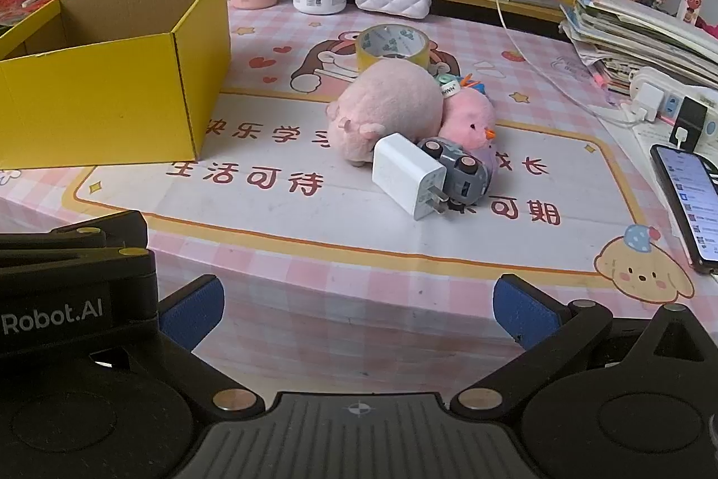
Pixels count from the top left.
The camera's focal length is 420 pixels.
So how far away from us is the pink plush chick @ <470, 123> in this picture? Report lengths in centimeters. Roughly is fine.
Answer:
35 centimeters
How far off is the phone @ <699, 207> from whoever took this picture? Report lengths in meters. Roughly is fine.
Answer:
0.31 meters
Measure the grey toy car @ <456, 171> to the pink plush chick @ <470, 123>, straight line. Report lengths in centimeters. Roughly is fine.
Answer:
6 centimeters
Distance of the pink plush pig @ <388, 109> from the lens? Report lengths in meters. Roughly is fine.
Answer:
0.33 meters
